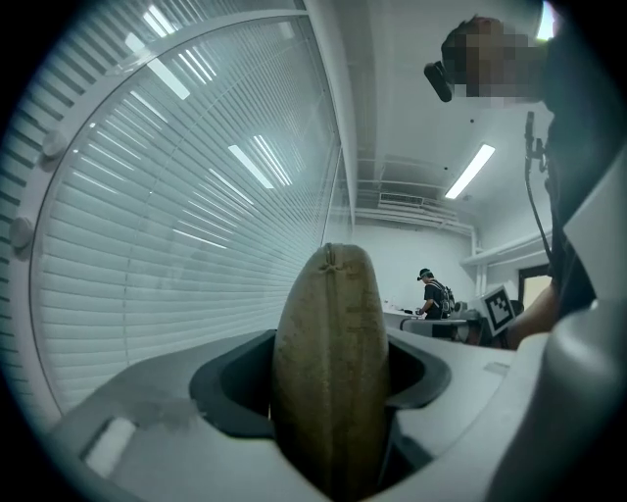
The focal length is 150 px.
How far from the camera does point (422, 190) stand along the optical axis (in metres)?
2.697

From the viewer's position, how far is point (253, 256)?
1.478 feet

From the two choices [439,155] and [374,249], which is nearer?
[439,155]

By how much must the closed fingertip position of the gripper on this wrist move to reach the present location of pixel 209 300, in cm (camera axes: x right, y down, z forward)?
(-27.0, 6.3, 19.6)

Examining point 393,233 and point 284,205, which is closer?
point 284,205

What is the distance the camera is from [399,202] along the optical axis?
9.072ft

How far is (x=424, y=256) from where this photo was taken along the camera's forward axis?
9.685ft

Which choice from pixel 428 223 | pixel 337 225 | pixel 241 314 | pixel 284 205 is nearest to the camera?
pixel 241 314

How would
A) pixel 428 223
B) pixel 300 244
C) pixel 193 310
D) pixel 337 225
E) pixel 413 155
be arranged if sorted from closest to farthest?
1. pixel 193 310
2. pixel 300 244
3. pixel 337 225
4. pixel 413 155
5. pixel 428 223

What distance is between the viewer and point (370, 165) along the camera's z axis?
8.584ft

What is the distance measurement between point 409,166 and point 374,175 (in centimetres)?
75.9

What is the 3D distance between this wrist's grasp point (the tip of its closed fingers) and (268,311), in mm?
534

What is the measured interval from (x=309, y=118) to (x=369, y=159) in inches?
95.21

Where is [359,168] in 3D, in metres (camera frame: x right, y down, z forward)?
(0.885, -1.780, 2.790)

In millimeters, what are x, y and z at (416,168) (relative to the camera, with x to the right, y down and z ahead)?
(1926, -1638, 2302)

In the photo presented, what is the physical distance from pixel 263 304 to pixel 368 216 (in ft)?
10.298

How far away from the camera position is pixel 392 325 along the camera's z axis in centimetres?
280.4

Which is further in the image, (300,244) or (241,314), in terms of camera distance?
(300,244)

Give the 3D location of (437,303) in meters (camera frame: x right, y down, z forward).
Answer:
(1.982, 0.829, 1.969)

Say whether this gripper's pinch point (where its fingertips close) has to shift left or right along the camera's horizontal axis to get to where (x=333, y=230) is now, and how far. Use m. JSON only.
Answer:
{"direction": "right", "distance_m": 0.160}

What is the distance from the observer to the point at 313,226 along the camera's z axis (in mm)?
933

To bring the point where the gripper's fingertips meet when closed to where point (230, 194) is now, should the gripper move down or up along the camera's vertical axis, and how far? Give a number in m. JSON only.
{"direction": "up", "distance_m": 0.203}

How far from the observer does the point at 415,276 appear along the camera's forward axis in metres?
2.927

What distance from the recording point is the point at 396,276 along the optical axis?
3.029 meters

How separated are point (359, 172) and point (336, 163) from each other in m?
2.052

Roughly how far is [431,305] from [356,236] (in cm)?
209.5

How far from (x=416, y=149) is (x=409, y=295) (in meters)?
2.889
